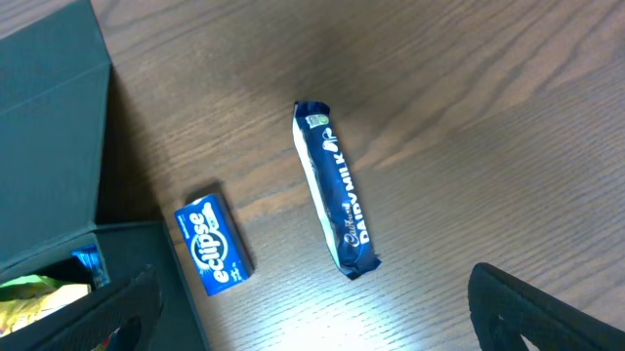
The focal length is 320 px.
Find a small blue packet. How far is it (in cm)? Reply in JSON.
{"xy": [330, 183], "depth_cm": 25.0}
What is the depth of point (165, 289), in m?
0.259
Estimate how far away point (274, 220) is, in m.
0.279
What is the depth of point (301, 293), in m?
0.272
